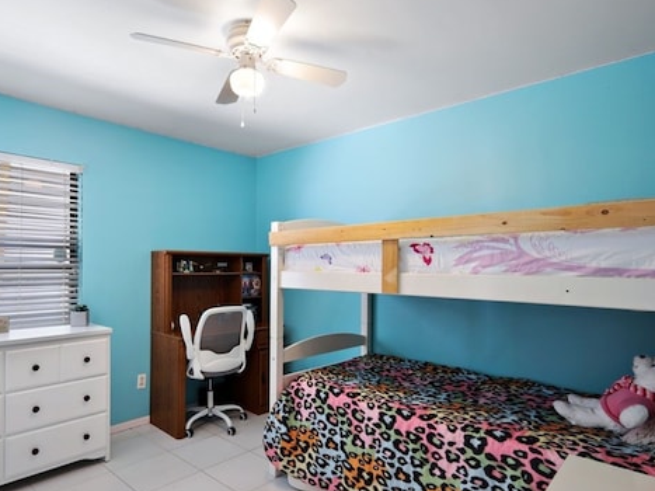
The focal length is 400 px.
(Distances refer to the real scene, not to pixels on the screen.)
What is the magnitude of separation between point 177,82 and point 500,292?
2054mm

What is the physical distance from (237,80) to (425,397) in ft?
5.88

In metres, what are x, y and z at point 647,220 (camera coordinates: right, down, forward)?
(0.98, -0.07, 1.38)

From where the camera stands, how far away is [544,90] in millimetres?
2555

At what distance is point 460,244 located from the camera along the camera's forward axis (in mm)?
1818

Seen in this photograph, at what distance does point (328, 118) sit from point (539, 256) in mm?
1910

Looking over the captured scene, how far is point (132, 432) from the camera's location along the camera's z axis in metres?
2.87

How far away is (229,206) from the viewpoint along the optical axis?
12.5ft

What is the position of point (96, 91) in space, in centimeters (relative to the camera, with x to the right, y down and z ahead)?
(-146, -96, 243)

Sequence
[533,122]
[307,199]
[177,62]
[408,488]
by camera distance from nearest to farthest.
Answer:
[408,488], [177,62], [533,122], [307,199]

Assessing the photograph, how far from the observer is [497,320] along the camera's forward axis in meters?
2.64

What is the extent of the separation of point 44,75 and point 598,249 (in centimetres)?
282

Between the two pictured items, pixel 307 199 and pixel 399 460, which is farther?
pixel 307 199

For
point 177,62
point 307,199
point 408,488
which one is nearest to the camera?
point 408,488

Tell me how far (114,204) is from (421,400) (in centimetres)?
253

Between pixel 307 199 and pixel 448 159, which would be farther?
pixel 307 199

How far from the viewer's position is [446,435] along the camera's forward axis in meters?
1.75

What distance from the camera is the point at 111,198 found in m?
2.91

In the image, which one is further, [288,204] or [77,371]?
[288,204]

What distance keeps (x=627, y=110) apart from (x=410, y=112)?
1211 mm

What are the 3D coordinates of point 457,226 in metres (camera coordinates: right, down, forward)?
(0.53, -0.07, 1.75)

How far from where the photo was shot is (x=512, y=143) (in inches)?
105

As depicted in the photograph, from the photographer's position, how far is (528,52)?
2.22 metres
